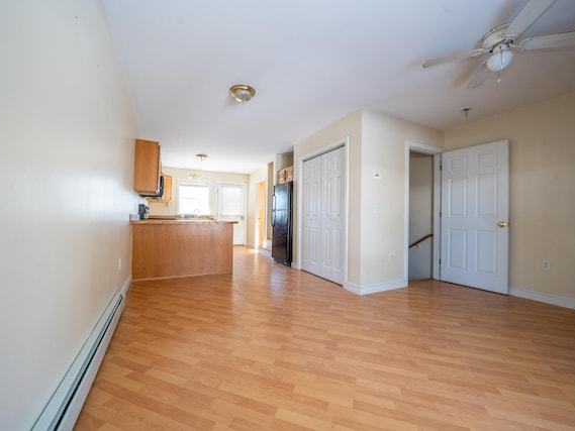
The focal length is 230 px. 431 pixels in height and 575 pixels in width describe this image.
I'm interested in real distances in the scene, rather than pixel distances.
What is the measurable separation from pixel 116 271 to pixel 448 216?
15.5ft

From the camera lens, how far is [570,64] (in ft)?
7.86

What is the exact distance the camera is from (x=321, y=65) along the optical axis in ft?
7.48

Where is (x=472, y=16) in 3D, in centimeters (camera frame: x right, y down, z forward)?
(135, -146, 180)

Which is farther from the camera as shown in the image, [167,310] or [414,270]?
[414,270]

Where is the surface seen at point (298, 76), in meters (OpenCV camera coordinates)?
(0.10, -1.45, 2.45)

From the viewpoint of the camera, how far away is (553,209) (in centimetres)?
308

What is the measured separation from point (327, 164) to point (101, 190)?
3140 mm

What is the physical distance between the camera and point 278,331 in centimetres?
201

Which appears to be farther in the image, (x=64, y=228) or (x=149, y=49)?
(x=149, y=49)

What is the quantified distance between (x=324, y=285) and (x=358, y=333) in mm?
1477

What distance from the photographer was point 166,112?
330 cm

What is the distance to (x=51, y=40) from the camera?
92 centimetres

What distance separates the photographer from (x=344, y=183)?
3.52 metres

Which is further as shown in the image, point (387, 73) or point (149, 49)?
point (387, 73)

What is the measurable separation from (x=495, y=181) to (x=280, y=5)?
12.0 ft

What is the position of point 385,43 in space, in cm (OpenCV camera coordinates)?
(82, -145, 203)

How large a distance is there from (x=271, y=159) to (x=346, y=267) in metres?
3.69

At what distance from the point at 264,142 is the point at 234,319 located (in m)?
3.50

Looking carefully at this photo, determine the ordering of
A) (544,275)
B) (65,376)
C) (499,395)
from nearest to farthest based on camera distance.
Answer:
(65,376)
(499,395)
(544,275)

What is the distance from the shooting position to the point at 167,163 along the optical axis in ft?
21.4

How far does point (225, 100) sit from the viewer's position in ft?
9.70

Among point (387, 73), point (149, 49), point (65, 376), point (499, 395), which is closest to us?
point (65, 376)
